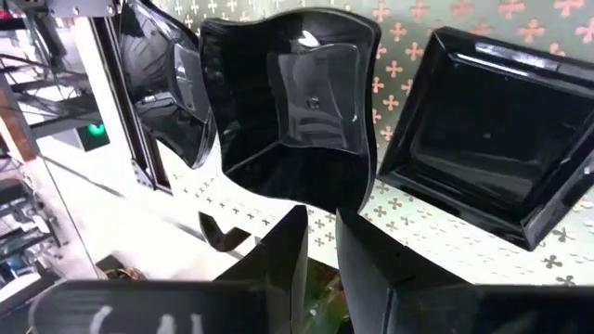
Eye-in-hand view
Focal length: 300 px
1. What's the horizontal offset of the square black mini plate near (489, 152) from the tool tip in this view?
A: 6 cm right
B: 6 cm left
A
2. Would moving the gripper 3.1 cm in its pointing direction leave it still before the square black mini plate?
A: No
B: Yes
A
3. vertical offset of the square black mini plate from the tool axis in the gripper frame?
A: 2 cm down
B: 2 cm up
B
